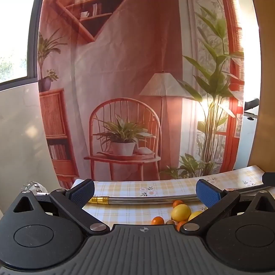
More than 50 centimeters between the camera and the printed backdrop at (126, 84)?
Yes.
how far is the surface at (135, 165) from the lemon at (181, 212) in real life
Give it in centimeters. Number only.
55.2
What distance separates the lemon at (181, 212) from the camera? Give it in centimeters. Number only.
41.3
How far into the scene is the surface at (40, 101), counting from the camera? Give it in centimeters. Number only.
84.2
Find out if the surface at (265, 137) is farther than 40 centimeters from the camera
Yes.
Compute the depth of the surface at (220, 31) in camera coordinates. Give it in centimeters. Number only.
63.7
